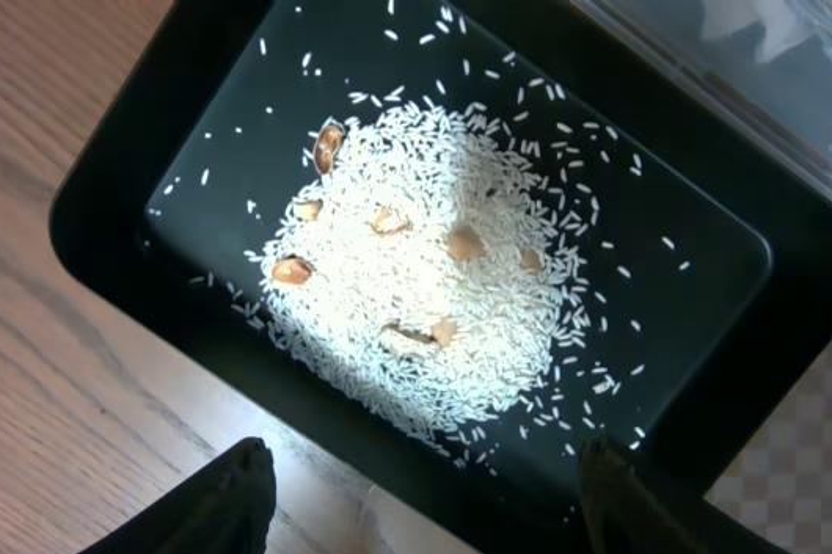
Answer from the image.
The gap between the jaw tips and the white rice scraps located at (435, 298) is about 13.6 cm.
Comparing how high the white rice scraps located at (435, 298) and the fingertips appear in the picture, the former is higher.
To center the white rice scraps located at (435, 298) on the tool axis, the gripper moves 0.6 cm right and 3.4 cm down.
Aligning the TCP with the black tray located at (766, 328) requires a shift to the right.
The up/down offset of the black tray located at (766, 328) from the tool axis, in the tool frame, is 4.2 cm down.
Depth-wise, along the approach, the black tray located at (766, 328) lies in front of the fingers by 11.9 cm.
